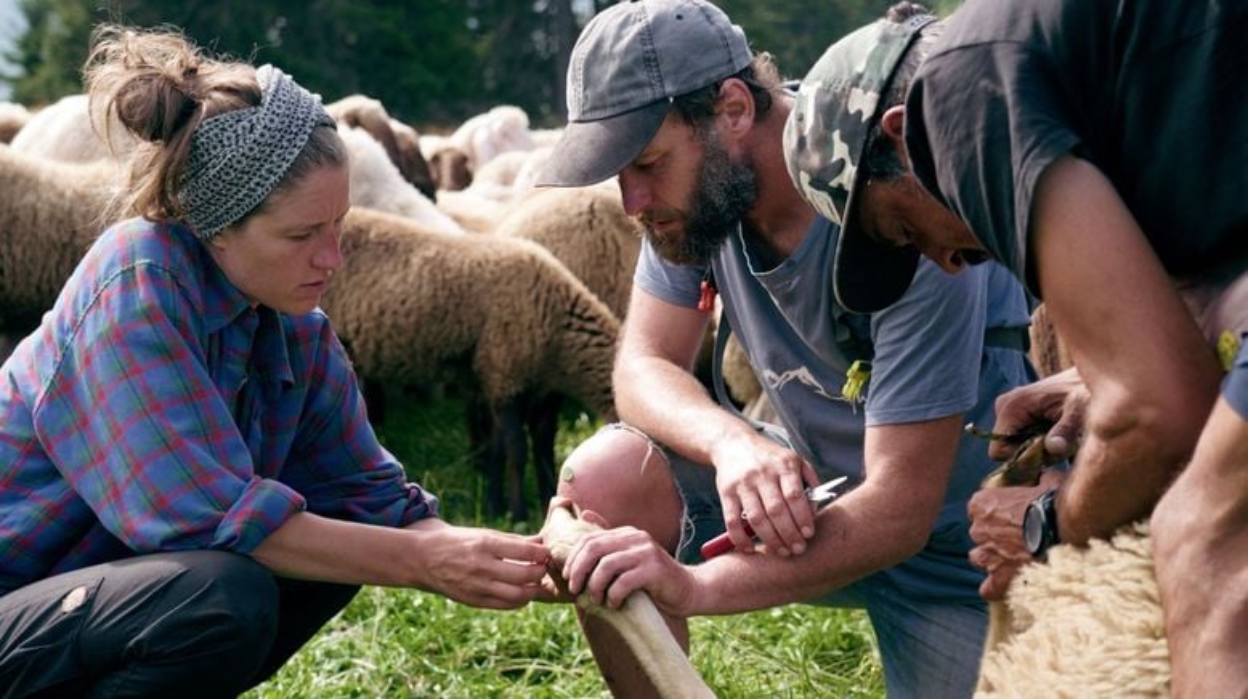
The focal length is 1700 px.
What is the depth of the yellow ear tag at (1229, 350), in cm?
208.4
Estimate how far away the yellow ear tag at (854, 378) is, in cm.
323.4
